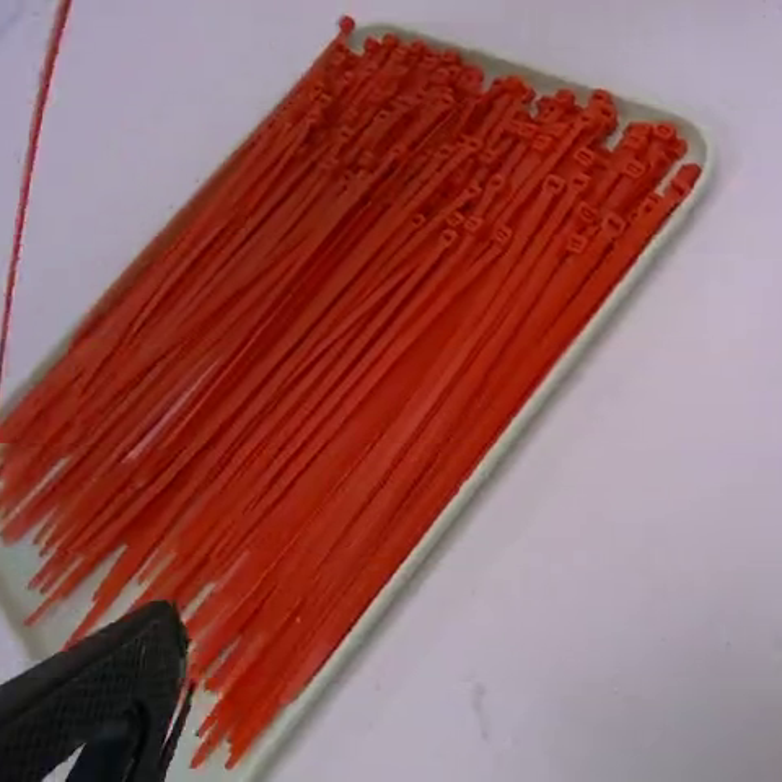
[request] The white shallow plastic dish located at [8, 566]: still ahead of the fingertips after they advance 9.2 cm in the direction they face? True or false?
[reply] True
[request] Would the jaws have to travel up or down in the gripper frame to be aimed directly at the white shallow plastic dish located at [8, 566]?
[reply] The gripper should go down.
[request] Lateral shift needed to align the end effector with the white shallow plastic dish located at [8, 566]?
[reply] It's 0.245 m to the left.
